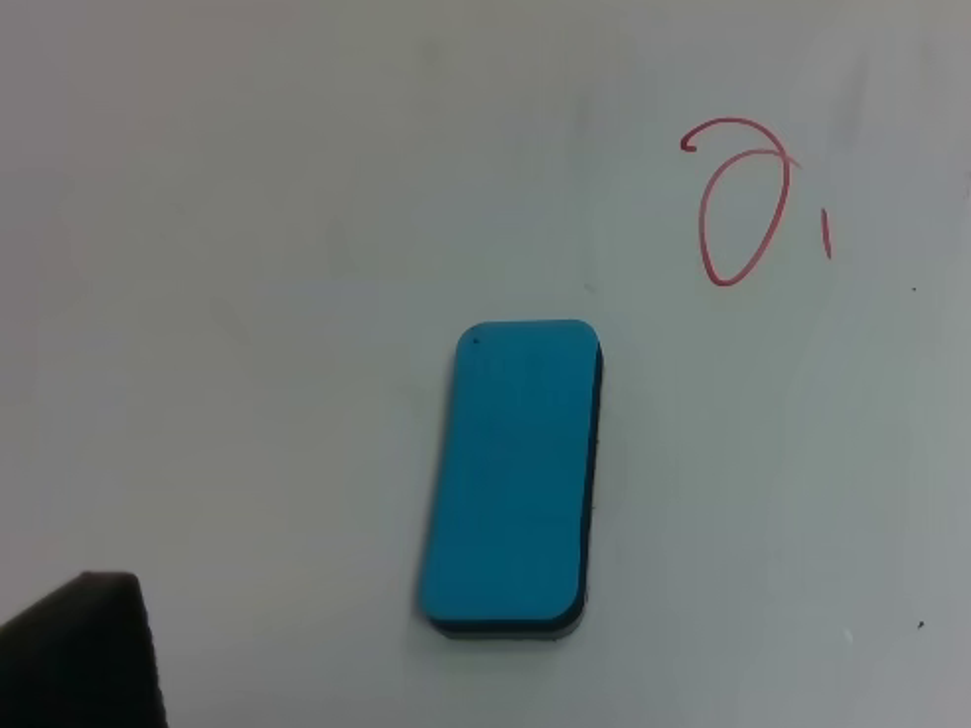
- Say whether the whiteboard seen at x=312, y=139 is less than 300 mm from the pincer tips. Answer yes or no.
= No
